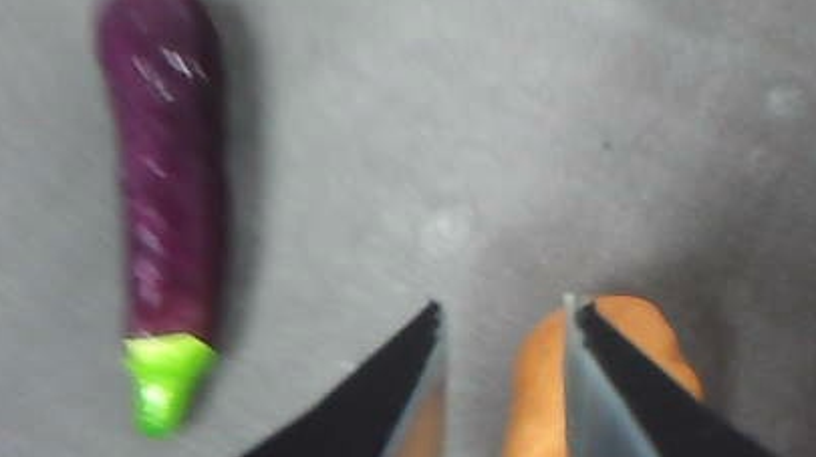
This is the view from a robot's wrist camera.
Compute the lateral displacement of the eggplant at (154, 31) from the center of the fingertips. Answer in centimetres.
13.1 cm left
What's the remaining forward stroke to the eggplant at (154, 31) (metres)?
0.208 m
